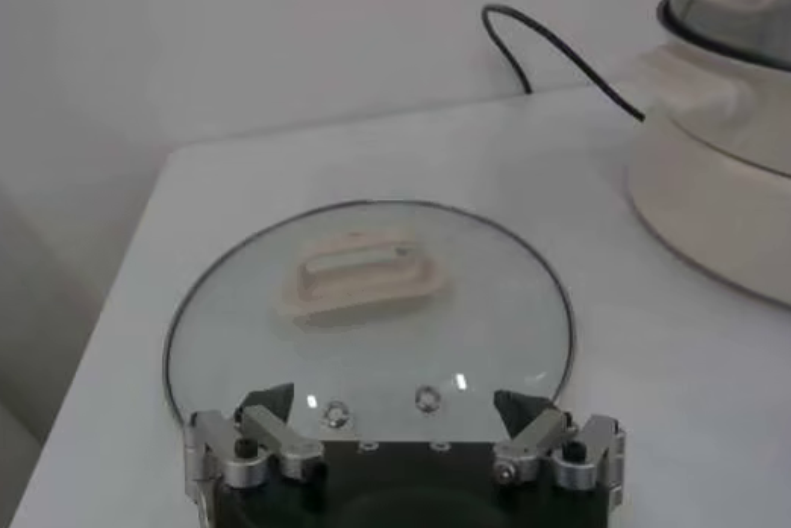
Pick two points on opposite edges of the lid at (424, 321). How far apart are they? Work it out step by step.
True size ≈ 28.0 cm
Endpoints: (173, 321), (572, 321)
Size in the image = 572 - 173 = 399 px
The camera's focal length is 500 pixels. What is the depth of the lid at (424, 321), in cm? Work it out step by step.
Depth = focal length * true size / size in the image = 500 * 28.0 / 399 = 35.1 cm
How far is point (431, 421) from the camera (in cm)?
28.4
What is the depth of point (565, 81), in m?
0.628
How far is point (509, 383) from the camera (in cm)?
29.6
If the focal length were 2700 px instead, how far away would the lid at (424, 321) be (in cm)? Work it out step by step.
Depth = focal length * true size / size in the image = 2700 * 28.0 / 399 = 189.5 cm
